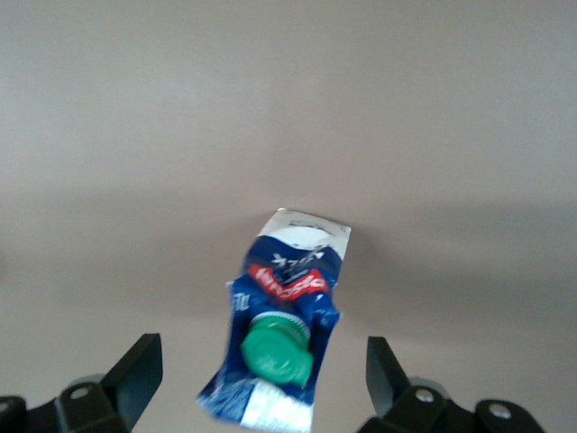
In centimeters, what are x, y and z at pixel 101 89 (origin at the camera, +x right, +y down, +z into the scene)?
(-19.8, -13.4, 36.2)

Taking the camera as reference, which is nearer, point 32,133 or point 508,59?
point 508,59

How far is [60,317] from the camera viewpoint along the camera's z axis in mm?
439

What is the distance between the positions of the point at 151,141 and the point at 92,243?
145 mm

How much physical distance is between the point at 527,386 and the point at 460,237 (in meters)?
0.171

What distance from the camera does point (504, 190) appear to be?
0.312 metres

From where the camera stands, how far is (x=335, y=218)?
34.6cm

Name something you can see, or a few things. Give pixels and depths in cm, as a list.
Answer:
- milk (280,326): 17.2 cm

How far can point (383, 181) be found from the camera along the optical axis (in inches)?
12.99

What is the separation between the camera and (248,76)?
332 millimetres

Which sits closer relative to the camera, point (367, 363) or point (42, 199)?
point (367, 363)

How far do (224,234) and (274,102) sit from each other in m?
0.145

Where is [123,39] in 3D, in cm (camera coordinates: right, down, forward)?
(-16.8, -17.9, 34.6)

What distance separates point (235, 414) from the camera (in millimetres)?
180

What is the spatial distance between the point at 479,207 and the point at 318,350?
8.88 inches

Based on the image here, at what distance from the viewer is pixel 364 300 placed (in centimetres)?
35.9

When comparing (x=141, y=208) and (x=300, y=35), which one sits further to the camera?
(x=141, y=208)

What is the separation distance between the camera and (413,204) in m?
0.329
